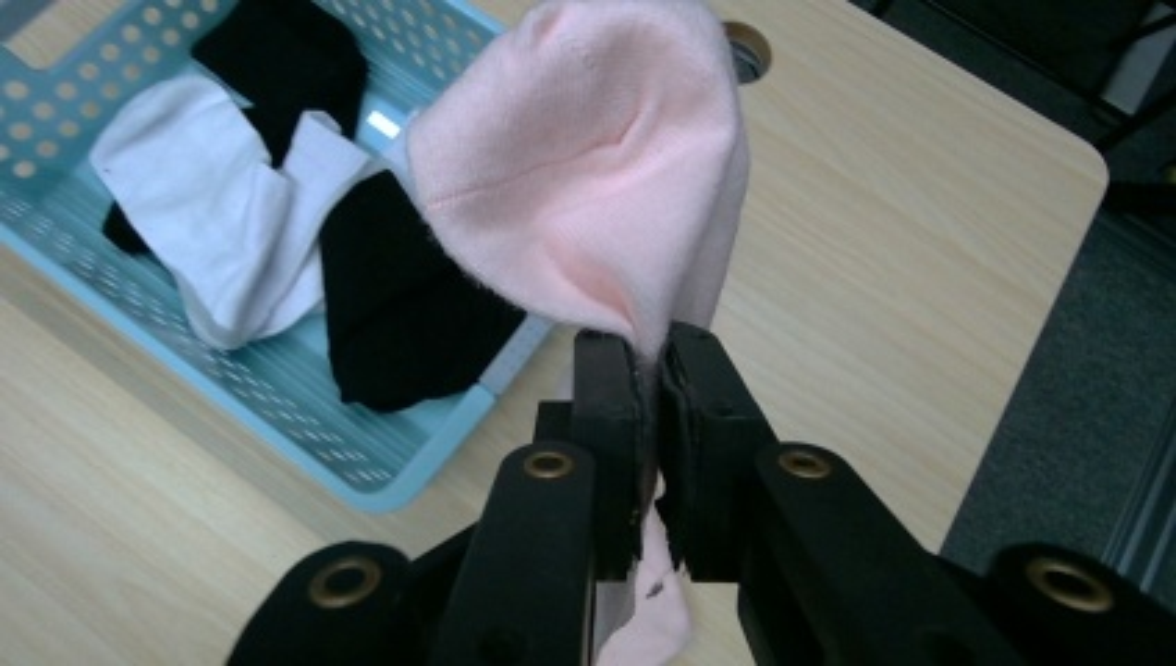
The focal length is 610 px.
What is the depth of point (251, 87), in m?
0.351
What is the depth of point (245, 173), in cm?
30.8
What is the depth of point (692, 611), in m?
0.308
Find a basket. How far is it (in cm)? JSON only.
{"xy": [62, 198], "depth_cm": 33.2}
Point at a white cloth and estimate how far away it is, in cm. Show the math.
Pixel: (226, 215)
Endpoints: (153, 248), (336, 133)
Size in pixels = √((336 - 153)² + (248 - 133)²) = 216 px
True size ≈ 11.2 cm
Distance from the camera = focal length · true size / size in pixels = 610 · 11.2 / 216 = 31.6 cm
